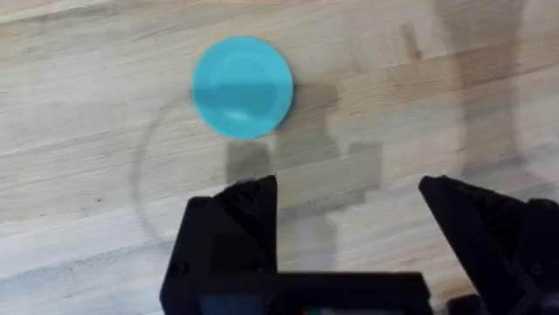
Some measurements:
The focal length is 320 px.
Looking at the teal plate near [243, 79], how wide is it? 11.6 cm
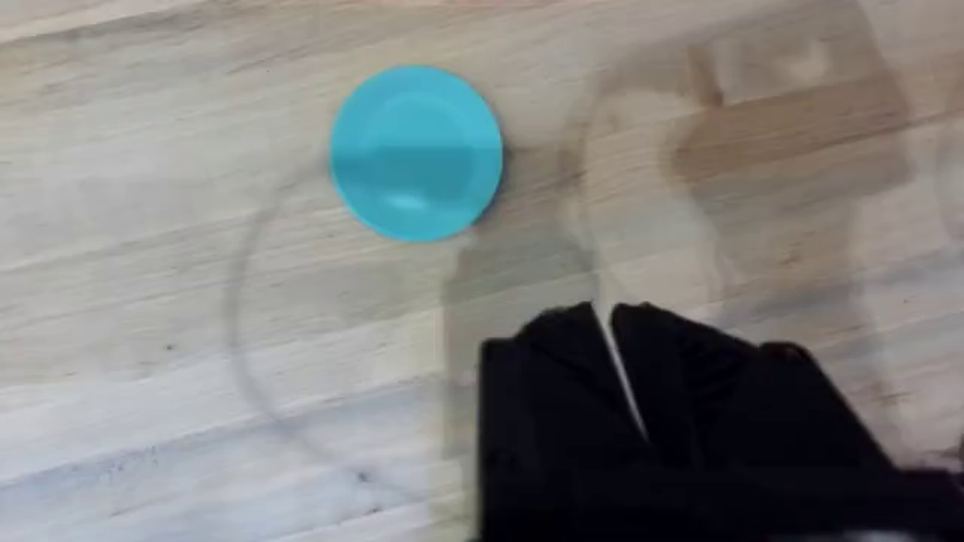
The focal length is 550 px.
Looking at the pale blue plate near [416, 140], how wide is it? 11.5 cm
